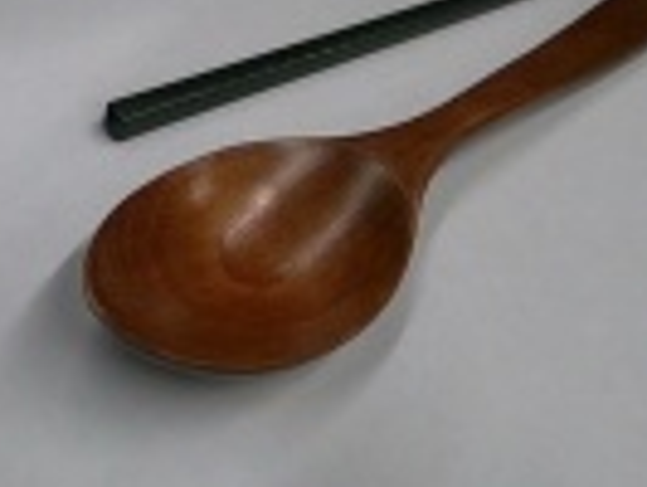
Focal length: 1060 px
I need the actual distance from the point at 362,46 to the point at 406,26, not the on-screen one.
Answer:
13 mm
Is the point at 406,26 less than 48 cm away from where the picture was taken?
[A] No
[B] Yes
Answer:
[B]
